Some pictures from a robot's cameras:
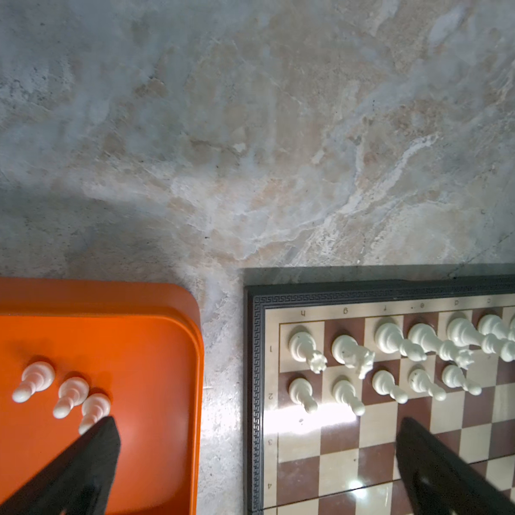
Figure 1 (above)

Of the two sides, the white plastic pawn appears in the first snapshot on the left.
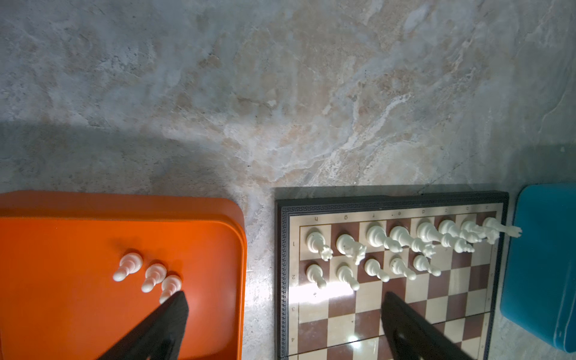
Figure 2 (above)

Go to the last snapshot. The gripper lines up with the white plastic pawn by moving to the left.
